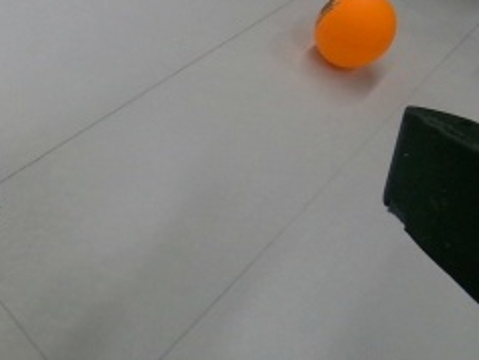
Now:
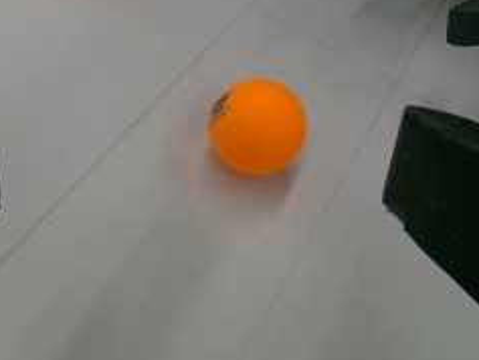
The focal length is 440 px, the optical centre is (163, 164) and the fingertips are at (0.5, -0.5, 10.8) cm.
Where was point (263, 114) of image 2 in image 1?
[364, 10]
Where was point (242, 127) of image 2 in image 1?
[345, 22]
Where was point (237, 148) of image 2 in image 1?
[337, 42]
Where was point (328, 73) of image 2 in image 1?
[408, 20]
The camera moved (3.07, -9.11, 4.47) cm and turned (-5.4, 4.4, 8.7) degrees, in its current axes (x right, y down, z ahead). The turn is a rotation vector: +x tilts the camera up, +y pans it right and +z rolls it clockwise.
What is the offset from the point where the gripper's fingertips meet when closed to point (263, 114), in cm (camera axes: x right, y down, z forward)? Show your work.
Match in image 1: (364, 10)
Lens distortion: small
Corrected for the turn = (364, 10) rotated by (5.4, -4.4, -8.7) degrees = (303, -60)
Disparity in y = -60 - 114 = -174 px
Pixels from centre = -60 - 164 = -224 px
Depth = (focal length * move down - pixels from centre * move ahead) / disparity = (440 * (-9.11) - (-224) * 4.47) / (-174) = (-4008.4 - (-1001.28)) / (-174) = -3007.12 / (-174) = 17.3 cm
Right of the camera = (x - centre x) * depth / focal length = (263 - 163) * 17.3 / 440 = 3.9 cm
Down from the camera = (y - centre y) * depth / focal length = (114 - 164) * 17.3 / 440 = -2.0 cm
Offset = (right, down, depth) - fingertips = (3.9, -2.0, 17.3) - (0.5, -0.5, 10.8) = (3.4, -1.5, 6.5) cm
Between the fingers? no
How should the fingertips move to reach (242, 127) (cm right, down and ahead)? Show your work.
Match in image 1: (345, 22)
Lens distortion: small
Corrected for the turn = (345, 22) rotated by (5.4, -4.4, -8.7) degrees = (286, -45)
Disparity in y = -45 - 127 = -172 px
Pixels from centre = -45 - 164 = -209 px
Depth = (focal length * move down - pixels from centre * move ahead) / disparity = (440 * (-9.11) - (-209) * 4.47) / (-172) = (-4008.4 - (-934.23)) / (-172) = -3074.17 / (-172) = 17.9 cm
Right of the camera = (x - centre x) * depth / focal length = (242 - 163) * 17.9 / 440 = 3.2 cm
Down from the camera = (y - centre y) * depth / focal length = (127 - 164) * 17.9 / 440 = -1.5 cm
Offset = (right, down, depth) - fingertips = (3.2, -1.5, 17.9) - (0.5, -0.5, 10.8) = (2.7, -1.0, 7.1) cm
Between the fingers? no
